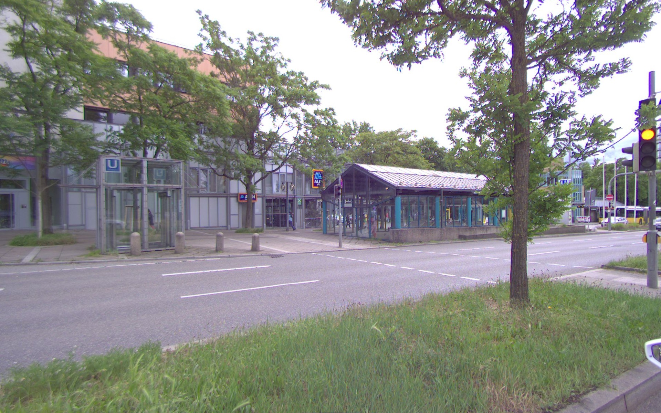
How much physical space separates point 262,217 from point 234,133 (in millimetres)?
8890

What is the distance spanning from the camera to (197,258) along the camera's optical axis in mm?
11772

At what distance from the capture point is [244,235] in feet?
67.2

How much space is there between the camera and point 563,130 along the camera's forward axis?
4.95 m

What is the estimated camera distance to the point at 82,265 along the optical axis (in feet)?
33.8

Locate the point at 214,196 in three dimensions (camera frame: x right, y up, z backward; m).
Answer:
(-10.09, 1.03, -28.78)

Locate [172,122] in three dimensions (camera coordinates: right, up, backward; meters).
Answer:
(-7.43, 3.86, -15.72)

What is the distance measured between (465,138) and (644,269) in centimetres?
506

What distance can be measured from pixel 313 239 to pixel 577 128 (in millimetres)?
15142

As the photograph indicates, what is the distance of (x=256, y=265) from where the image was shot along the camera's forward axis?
1007cm

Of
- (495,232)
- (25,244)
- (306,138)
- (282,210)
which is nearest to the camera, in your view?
(495,232)

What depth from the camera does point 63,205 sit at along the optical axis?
22783 millimetres

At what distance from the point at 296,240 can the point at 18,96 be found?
12.9m

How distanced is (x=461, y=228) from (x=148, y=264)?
1855 centimetres

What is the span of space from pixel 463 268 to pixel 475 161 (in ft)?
16.9

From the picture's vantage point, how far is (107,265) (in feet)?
33.5

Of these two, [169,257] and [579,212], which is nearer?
[169,257]

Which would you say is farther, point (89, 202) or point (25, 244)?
point (89, 202)

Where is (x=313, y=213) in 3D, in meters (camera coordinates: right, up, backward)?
(-2.29, -0.55, -39.07)

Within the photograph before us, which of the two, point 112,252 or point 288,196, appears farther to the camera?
point 288,196

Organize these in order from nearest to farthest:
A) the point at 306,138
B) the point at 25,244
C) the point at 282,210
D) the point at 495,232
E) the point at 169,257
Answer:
the point at 495,232
the point at 169,257
the point at 25,244
the point at 306,138
the point at 282,210

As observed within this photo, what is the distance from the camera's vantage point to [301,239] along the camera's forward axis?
62.3 ft

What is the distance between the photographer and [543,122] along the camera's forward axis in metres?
4.27
